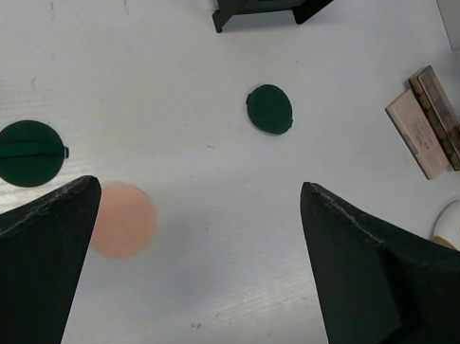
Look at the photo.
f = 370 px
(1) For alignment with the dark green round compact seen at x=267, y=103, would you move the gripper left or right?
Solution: right
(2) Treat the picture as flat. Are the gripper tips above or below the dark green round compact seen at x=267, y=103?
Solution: below
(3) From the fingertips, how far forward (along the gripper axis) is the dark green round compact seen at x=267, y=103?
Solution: 19.3 centimetres
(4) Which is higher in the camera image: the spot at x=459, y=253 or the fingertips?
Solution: the fingertips
